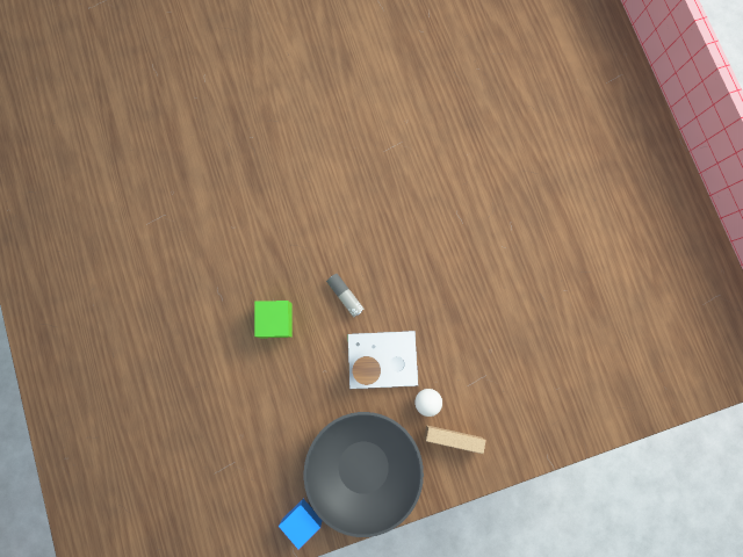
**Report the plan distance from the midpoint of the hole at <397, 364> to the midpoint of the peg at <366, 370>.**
4.7 cm

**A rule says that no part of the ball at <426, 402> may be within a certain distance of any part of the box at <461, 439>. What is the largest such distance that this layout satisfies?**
1.4 cm

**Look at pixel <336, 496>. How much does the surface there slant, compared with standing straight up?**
60°

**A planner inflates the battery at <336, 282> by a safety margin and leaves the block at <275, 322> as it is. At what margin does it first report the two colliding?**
6.3 cm

